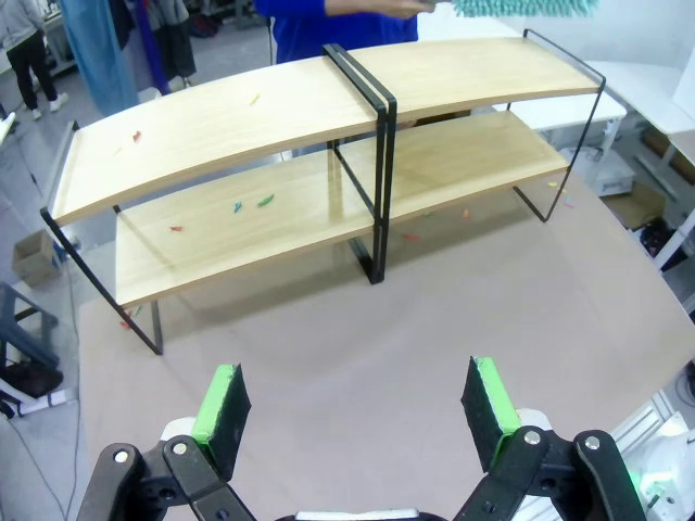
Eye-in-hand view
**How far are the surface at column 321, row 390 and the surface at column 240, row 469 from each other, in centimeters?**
18.0 centimeters

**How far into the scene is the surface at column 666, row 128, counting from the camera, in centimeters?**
125.5 centimeters

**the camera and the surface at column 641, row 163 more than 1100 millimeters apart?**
Yes

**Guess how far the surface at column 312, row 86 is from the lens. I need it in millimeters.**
475 millimeters

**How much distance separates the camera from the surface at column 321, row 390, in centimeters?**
59.7 centimeters

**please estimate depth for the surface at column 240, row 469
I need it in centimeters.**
52.4 centimeters

